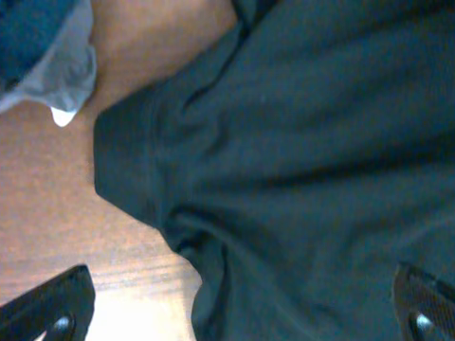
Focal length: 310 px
Under 130 mm from my fingertips to the black T-shirt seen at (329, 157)? No.
